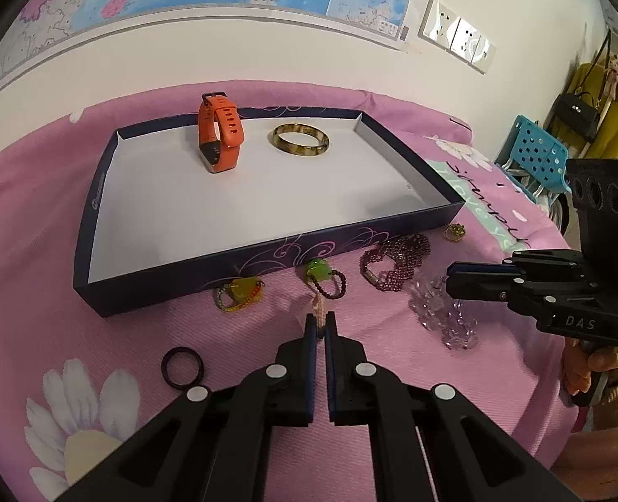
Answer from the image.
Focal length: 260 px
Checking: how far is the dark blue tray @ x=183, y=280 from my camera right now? 119mm.
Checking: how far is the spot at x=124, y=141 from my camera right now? 188mm.
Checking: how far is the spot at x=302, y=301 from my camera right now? 144mm.
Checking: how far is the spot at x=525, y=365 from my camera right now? 135mm.
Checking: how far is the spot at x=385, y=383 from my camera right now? 70mm.
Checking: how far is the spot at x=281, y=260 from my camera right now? 144mm.
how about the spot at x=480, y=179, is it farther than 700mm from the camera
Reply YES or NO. NO.
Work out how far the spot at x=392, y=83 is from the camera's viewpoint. 366mm.
